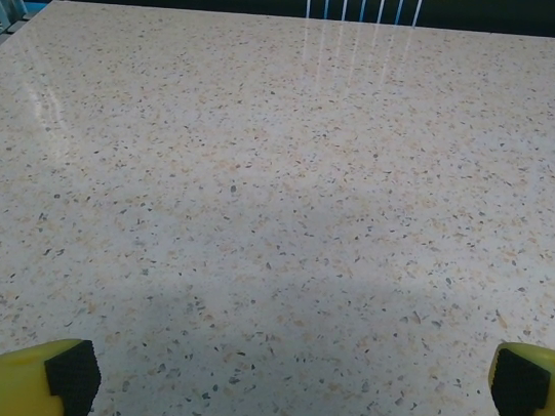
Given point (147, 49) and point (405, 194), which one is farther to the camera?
point (147, 49)

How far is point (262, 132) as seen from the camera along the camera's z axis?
0.889 ft

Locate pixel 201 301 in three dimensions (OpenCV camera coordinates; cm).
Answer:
(-3.5, 4.3, 18.5)

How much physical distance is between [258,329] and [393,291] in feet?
0.22

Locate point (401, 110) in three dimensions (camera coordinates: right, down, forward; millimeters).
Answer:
(92, -73, 296)

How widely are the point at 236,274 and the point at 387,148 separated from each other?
136 millimetres

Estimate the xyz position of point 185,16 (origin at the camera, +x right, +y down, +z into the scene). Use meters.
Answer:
(-0.090, -0.187, 0.393)

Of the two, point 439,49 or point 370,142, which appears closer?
point 370,142

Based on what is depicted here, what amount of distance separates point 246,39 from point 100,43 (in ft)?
0.42

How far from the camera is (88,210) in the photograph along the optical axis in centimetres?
22.0

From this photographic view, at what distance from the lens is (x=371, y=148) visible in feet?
0.86

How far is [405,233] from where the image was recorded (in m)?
0.22

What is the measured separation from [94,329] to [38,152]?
0.449ft

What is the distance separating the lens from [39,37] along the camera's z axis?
355 mm

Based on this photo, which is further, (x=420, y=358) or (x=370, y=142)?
(x=370, y=142)

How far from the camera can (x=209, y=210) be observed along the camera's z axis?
223mm

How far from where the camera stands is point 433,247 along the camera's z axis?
0.21 metres

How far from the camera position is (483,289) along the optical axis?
7.60 inches

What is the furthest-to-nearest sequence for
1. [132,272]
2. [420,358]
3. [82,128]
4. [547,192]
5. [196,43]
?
1. [196,43]
2. [82,128]
3. [547,192]
4. [132,272]
5. [420,358]

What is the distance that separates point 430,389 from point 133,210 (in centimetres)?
17.1

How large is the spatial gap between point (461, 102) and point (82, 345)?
30.6 cm

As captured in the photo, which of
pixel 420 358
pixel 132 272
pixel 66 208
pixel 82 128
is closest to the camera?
pixel 420 358

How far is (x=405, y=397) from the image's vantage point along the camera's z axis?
158 millimetres
